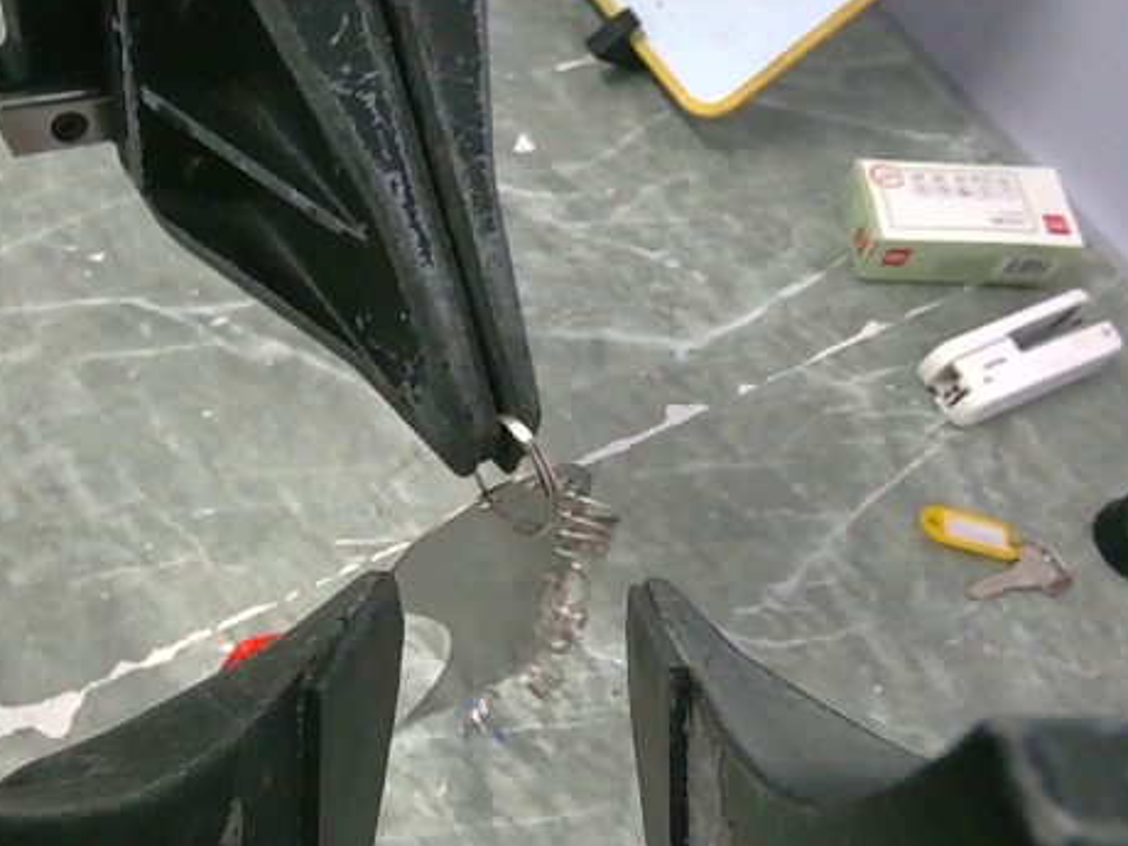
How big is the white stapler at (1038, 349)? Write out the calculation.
Actual size ≈ 9.6 cm
Opposite edges: (932, 394), (1104, 322)
Size in pixels = sqrt((1104 - 932)^2 + (394 - 322)^2) = 186 px
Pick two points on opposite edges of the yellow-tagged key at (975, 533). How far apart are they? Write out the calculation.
Actual size ≈ 4.6 cm
Opposite edges: (921, 519), (1016, 544)
Size in pixels = sqrt((1016 - 921)^2 + (544 - 519)^2) = 98 px
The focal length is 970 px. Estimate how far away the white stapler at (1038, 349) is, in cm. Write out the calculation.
Depth = focal length * actual size / size in pixels = 970 * 9.6 / 186 = 50.1 cm
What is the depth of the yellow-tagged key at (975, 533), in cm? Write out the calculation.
Depth = focal length * actual size / size in pixels = 970 * 4.6 / 98 = 45.5 cm
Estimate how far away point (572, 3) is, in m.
0.57
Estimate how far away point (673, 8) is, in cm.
52.3
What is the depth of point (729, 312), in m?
0.48
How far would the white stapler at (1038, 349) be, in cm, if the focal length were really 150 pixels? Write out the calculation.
Depth = focal length * actual size / size in pixels = 150 * 9.6 / 186 = 7.7 cm
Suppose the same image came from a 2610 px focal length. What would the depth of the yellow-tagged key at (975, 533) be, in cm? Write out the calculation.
Depth = focal length * actual size / size in pixels = 2610 * 4.6 / 98 = 122.5 cm
